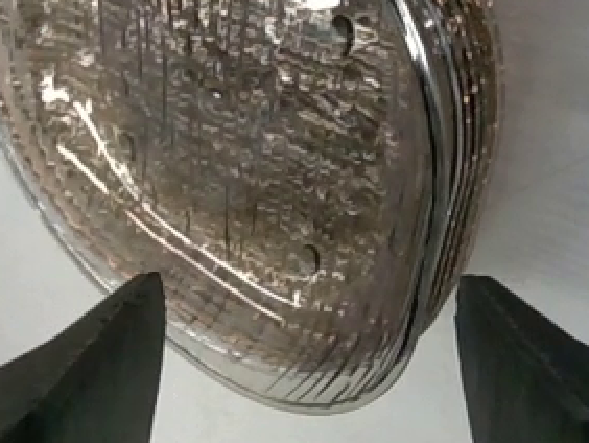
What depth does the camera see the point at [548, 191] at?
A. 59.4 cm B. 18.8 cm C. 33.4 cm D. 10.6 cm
B.
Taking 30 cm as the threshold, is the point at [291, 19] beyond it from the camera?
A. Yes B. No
B.
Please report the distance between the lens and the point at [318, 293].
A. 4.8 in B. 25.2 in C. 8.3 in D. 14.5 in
C.
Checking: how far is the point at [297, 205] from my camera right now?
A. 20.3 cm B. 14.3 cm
A.
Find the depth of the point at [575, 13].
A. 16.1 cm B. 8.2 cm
A.
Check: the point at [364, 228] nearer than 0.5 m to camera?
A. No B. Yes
B.
